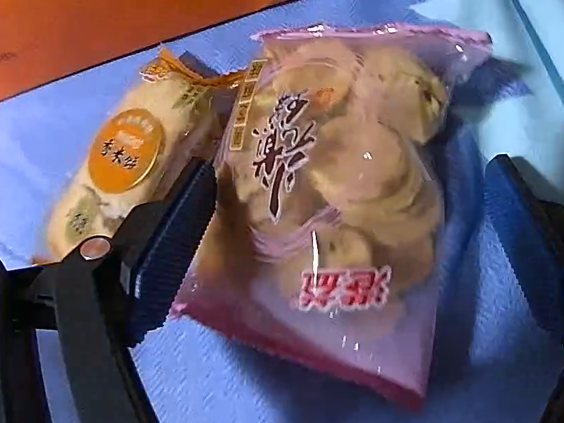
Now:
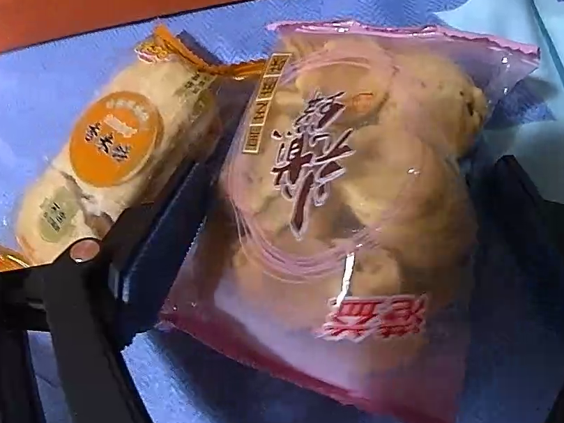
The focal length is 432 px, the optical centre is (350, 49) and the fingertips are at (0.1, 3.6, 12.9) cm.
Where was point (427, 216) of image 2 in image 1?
[390, 196]
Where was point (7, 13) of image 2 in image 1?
[27, 54]
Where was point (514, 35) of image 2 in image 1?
[484, 19]
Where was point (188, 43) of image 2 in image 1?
[188, 61]
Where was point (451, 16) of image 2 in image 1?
[425, 7]
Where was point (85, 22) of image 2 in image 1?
[98, 54]
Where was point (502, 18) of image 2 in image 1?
[473, 4]
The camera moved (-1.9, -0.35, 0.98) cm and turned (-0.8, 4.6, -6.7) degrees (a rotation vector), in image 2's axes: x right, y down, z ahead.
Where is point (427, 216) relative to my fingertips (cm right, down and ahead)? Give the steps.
Same point in image 1: (390, 196)
Lens distortion: large, but it mostly cancels out here
With the camera's turn undone = (390, 196) rotated by (0.8, -4.6, 6.7) degrees = (338, 191)
Disparity in x = 338 - 427 = -89 px
Pixels from centre = 338 - 350 = -12 px
Depth = (focal length × move right - pixels from centre × move ahead) / disparity = (432 × (-1.9) - (-12) × 0.98) / (-89) = (-820.8 - (-11.76)) / (-89) = -809.04 / (-89) = 9.1 cm
Right of the camera ≈ 1.7 cm
Down from the camera ≈ 3.8 cm
From the fingertips = (right, down, depth) - fingertips = (1.7, 3.8, 9.1) - (0.1, 3.6, 12.9) = (1.6, 0.2, -3.8) cm
Between the fingers? maybe
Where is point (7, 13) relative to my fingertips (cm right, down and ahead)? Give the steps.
Same point in image 1: (27, 54)
Lens distortion: too large to triangulate
Estimated depth ≈ 14.6 cm
Right of the camera ≈ -15.2 cm
Down from the camera ≈ -1.6 cm
From the fingertips = (right, down, depth) - fingertips = (-15.2, -1.6, 14.6) - (0.1, 3.6, 12.9) = (-15.3, -5.2, 1.7) cm
Between the fingers? no
